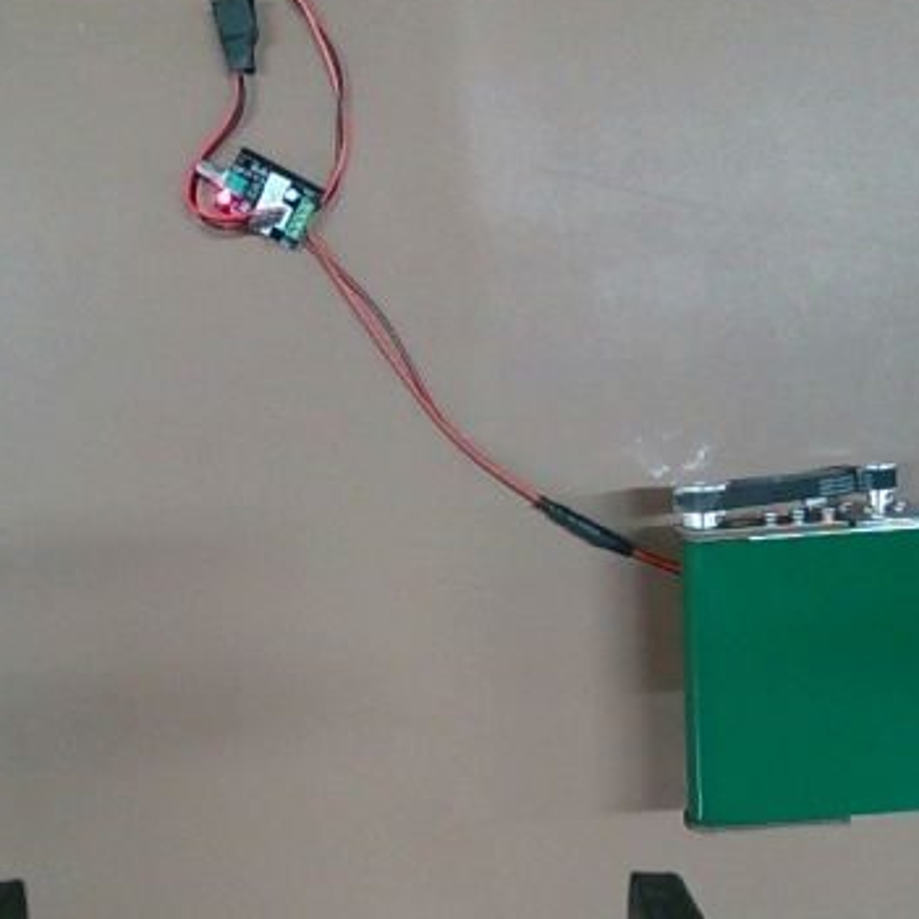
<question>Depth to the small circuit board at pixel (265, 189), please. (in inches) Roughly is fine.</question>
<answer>That's 21 inches.</answer>
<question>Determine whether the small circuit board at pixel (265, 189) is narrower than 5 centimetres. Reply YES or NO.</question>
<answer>YES</answer>
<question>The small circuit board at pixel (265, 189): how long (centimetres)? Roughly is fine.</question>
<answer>5 centimetres.</answer>
